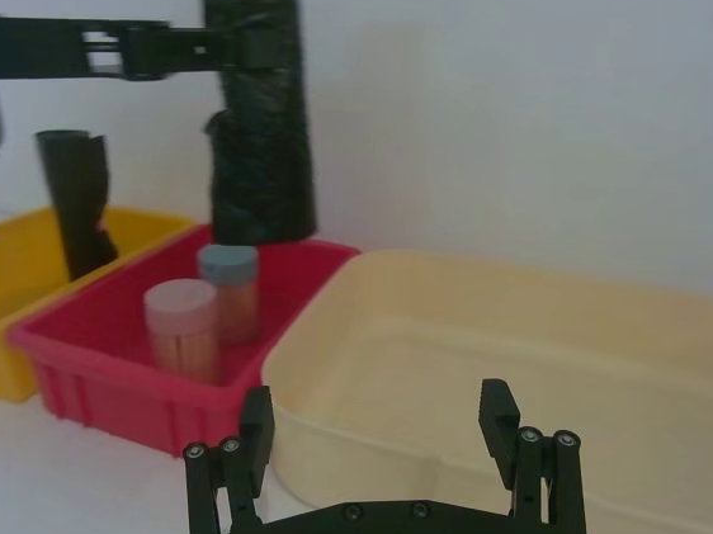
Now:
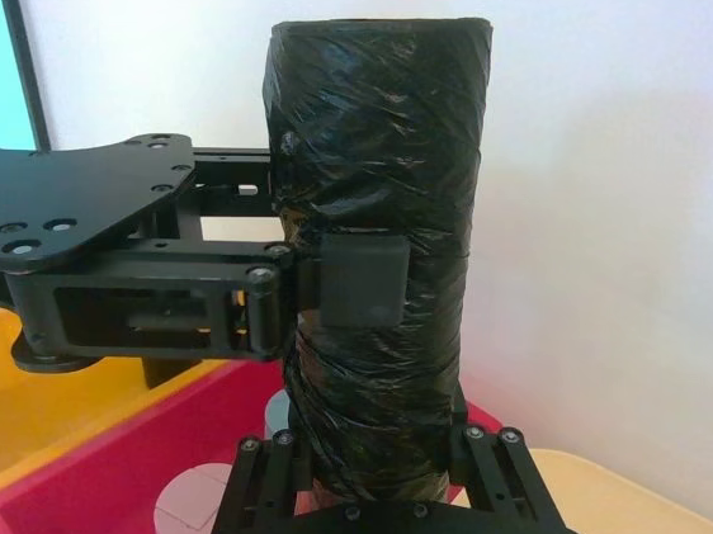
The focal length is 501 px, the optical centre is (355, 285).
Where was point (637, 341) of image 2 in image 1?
[397, 176]
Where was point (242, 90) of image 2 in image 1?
hidden
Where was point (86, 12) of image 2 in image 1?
out of view
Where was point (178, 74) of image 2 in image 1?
hidden
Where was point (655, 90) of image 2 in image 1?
[365, 20]
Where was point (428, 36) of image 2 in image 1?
out of view
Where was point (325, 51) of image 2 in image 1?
out of view
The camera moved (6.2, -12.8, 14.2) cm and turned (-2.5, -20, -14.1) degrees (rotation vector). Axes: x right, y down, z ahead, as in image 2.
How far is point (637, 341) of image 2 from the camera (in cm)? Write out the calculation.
Same point in image 1: (397, 176)
Lens distortion: small
With the camera's turn undone = (397, 176) rotated by (2.5, 20, 14.1) degrees = (619, 178)
Parallax in y = 178 - 341 = -163 px
Pixels from centre = 178 - 285 = -107 px
Depth = (focal length · move down - pixels from centre · move ahead) / parallax = (501 · (-12.8) - (-107) · 14.2) / (-163) = (-6412.8 - (-1519.4)) / (-163) = -4893.4 / (-163) = 30.0 cm
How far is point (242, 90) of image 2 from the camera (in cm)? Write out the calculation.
Same point in image 1: hidden, so can't triangulate
Depth by eye ≈ 44.5 cm
